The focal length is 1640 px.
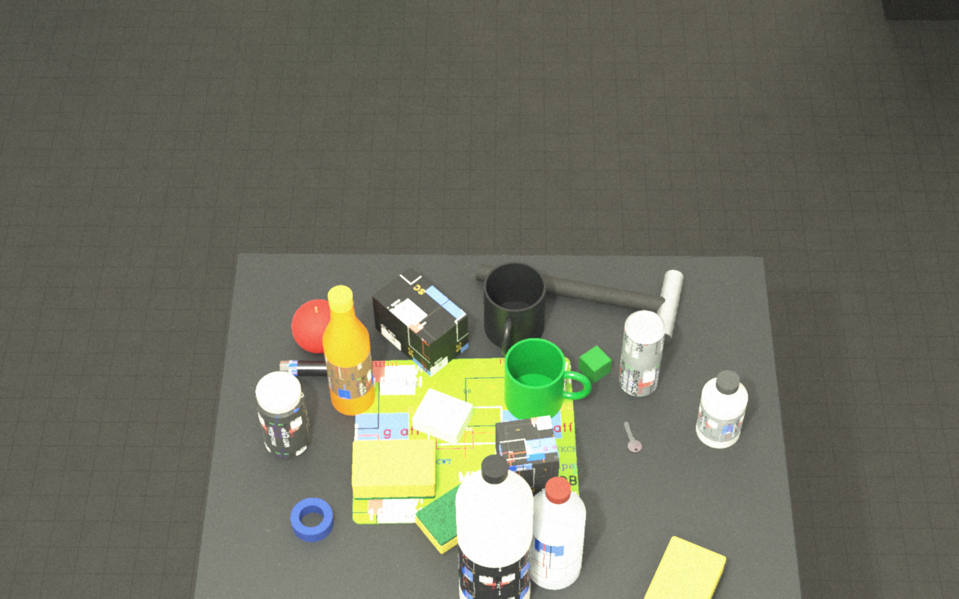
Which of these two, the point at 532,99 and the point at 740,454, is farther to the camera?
the point at 532,99

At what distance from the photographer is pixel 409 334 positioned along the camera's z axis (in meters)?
2.20

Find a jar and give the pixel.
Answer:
[282, 414]

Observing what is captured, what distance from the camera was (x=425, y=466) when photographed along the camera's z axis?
6.915ft

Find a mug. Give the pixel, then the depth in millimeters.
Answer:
(514, 295), 2295 millimeters

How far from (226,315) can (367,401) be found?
1201 millimetres

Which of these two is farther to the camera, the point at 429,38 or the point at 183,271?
the point at 429,38

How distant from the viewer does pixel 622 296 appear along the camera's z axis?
228.7 cm

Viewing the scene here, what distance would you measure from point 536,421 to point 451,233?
4.969 feet

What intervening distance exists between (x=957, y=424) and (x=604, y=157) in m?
0.95

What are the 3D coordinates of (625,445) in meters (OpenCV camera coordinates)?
(0.194, 0.194, 2.172)

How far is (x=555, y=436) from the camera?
2178 millimetres

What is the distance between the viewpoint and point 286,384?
2086 millimetres

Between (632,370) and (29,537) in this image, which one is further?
(29,537)

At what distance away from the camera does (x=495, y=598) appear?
6.432ft

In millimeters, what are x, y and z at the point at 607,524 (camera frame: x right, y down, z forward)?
(164, 289, 2102)

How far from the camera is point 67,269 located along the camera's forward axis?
11.163 ft

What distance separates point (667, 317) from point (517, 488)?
52.0cm

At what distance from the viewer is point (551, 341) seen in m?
2.27
